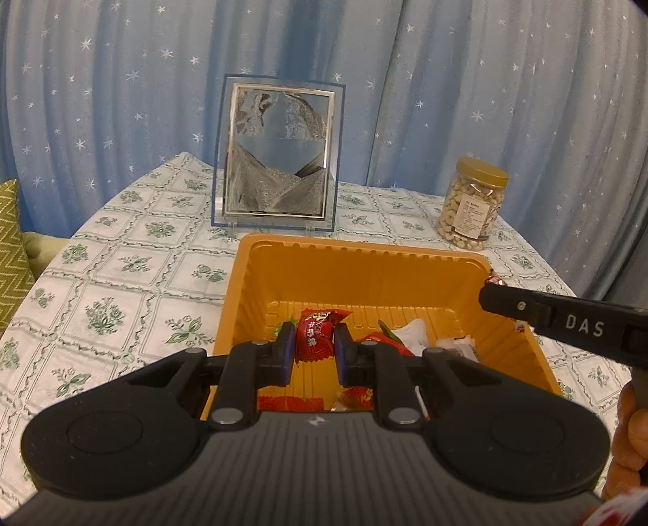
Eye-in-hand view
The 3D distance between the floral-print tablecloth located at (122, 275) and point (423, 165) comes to 0.689 metres.
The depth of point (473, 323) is 0.296 metres.
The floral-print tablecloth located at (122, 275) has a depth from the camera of 0.302 metres.
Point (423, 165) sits 0.706 metres from the camera.
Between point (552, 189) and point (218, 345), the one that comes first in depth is point (218, 345).
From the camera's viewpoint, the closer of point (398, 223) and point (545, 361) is point (545, 361).
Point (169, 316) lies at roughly 0.272 metres from the camera.
